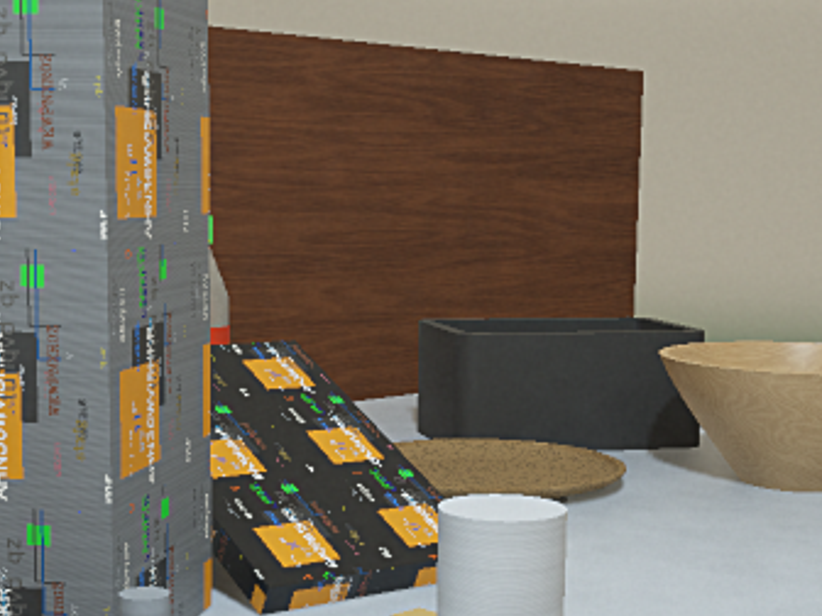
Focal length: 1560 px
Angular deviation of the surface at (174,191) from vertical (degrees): 0
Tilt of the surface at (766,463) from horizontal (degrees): 52
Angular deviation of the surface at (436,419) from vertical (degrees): 0
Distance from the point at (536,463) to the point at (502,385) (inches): 2.3
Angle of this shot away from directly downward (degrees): 85
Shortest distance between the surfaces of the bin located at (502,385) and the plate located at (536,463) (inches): 0.2
